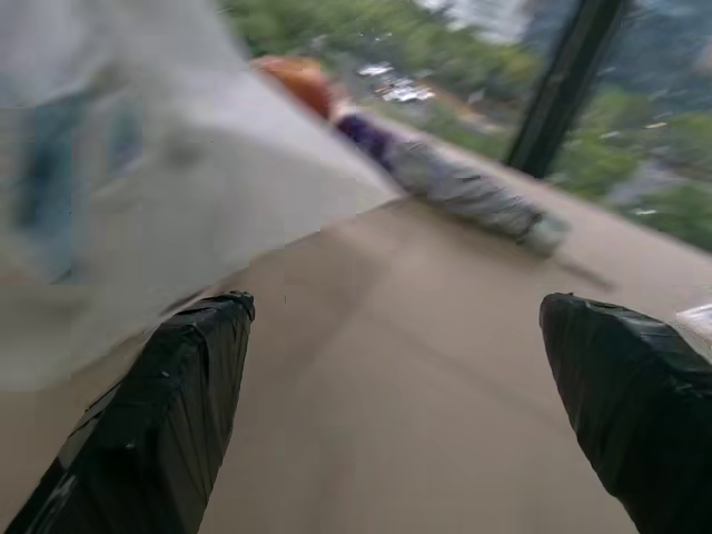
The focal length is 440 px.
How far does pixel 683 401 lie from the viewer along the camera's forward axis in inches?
2.35

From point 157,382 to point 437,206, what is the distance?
37.7cm

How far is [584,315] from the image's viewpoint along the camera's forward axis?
3.35 inches

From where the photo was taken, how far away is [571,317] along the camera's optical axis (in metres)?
0.09

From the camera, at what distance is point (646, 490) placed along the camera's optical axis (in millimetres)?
65

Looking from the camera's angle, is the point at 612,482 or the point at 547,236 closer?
the point at 612,482

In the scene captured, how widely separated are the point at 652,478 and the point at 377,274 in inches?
10.21

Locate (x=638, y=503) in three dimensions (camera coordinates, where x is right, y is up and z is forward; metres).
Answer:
(0.044, -0.036, 0.067)

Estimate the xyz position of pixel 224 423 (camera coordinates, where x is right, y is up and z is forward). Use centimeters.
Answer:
(-2.4, -2.9, 8.1)

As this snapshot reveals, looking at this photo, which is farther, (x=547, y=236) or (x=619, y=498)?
(x=547, y=236)

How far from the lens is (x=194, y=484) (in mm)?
68

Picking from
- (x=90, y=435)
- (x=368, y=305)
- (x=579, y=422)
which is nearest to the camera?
(x=90, y=435)

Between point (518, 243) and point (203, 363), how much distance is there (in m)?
0.38

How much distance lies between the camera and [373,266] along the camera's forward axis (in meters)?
0.33

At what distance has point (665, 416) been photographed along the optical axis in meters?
0.06

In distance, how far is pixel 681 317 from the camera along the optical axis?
0.35 metres

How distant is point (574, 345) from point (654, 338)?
0.02 meters

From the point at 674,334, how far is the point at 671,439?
0.02 meters

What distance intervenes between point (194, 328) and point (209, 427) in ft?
0.06

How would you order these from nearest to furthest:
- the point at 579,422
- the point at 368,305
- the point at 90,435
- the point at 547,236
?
1. the point at 90,435
2. the point at 579,422
3. the point at 368,305
4. the point at 547,236

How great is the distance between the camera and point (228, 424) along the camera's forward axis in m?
0.09

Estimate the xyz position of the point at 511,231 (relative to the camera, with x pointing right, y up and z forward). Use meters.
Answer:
(0.145, 0.032, 0.400)
